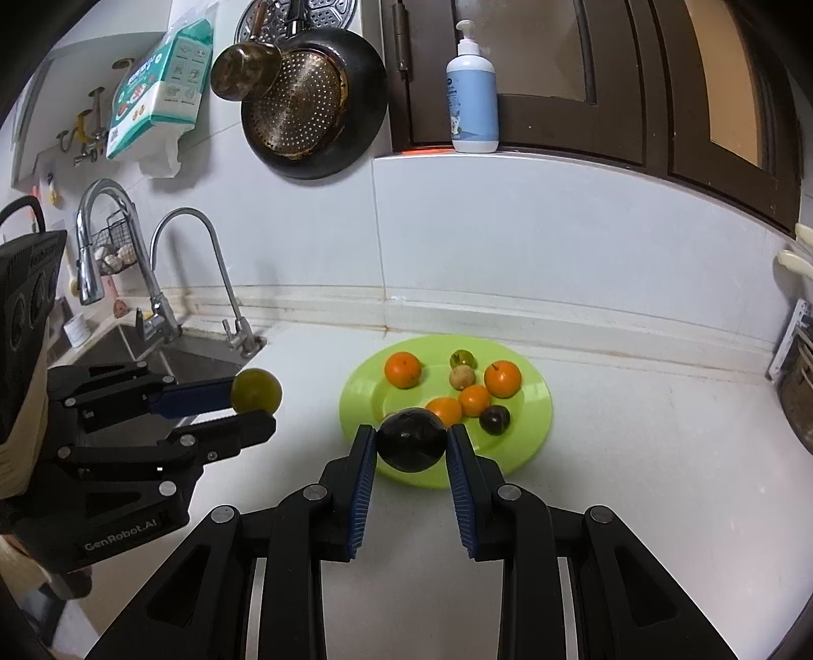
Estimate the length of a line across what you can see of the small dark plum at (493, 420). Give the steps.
Physical size ≈ 3.0 cm
Edges: (478, 420), (510, 420)
Size in pixels = 510 − 478 = 32 px
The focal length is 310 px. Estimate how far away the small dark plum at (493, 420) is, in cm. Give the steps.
Depth = focal length × physical size ÷ size in pixels = 310 × 3.0 ÷ 32 = 29.1 cm
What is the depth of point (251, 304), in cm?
52.6
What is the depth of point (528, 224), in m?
0.337
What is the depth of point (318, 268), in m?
0.459
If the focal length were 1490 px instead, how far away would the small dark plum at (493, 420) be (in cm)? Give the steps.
Depth = focal length × physical size ÷ size in pixels = 1490 × 3.0 ÷ 32 = 139.7 cm
